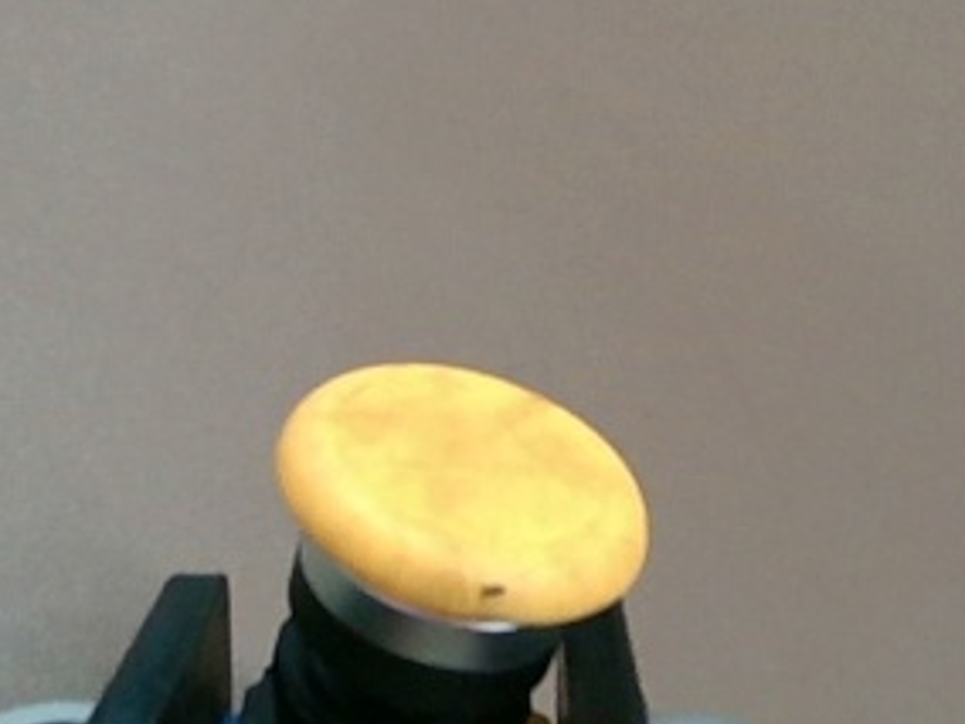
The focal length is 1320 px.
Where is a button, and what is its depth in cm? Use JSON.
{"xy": [463, 491], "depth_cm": 12.5}
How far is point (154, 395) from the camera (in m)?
0.237
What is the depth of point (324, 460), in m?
0.125
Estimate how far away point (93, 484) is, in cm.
21.8
